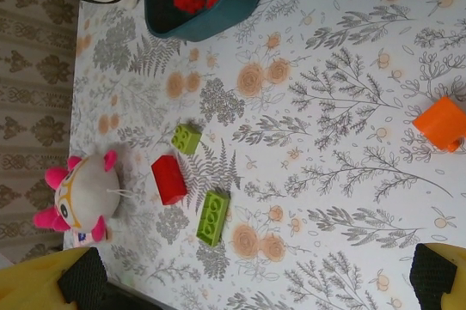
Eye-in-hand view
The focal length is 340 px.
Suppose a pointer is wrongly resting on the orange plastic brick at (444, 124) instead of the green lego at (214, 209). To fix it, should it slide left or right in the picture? Left
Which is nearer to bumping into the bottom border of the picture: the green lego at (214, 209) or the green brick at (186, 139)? The green lego
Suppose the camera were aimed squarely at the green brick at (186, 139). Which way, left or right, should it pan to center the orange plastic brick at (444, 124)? Right
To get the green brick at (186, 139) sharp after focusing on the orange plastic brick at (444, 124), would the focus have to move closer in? No
